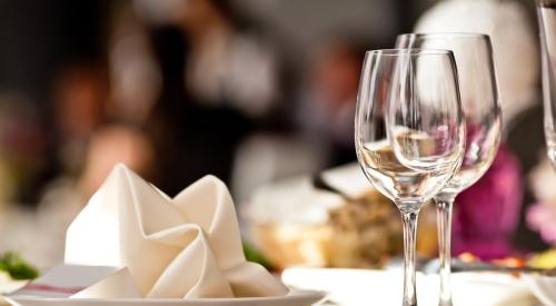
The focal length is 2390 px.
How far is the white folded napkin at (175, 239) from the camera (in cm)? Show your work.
Endpoints: (63, 261), (288, 289)
Real size ≈ 16.3 cm
Apparent size = √((288 − 63)² + (289 − 261)²) = 227 px
Depth = focal length × real size ÷ apparent size = 2390 × 16.3 ÷ 227 = 171.6 cm
